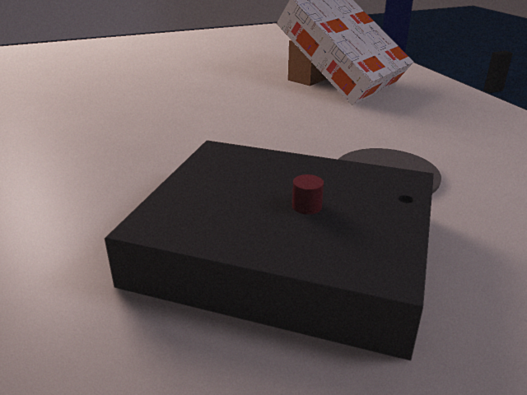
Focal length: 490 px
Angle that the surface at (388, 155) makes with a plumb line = 90°
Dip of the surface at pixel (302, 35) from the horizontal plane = 90°
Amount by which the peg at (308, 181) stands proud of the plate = 0.8 in
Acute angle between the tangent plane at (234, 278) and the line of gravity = 0°
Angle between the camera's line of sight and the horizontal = 31°
